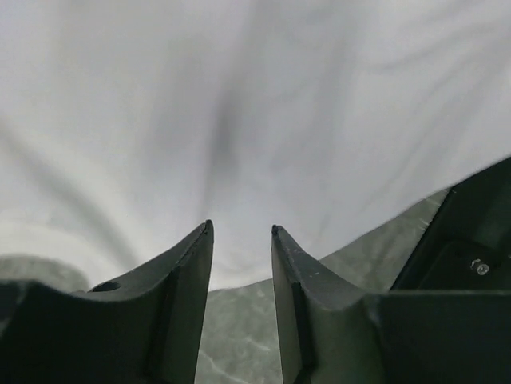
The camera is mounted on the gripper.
tcp to the flat white cotton t-shirt at (239, 120) along the approach axis, how far
Answer: 8.2 cm
How far must I translate sideways so my jaws align with the flat white cotton t-shirt at (239, 120)?
Answer: Left by 0.4 cm
